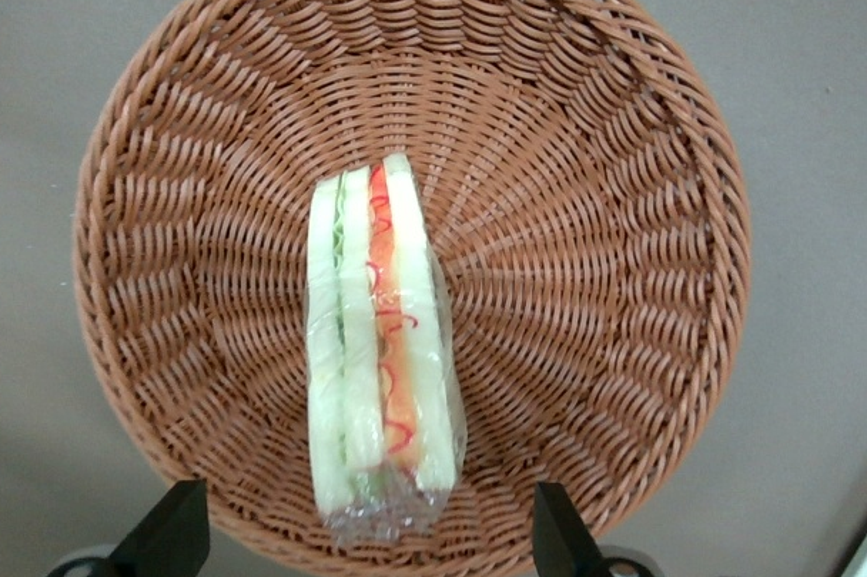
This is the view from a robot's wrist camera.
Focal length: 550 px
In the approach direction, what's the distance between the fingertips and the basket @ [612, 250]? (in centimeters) 11.7 cm
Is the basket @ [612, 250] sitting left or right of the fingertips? right
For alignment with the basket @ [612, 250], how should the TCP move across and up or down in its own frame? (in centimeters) 10.8 cm right, 6.5 cm up
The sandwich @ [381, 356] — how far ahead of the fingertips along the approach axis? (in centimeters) 3.7 cm
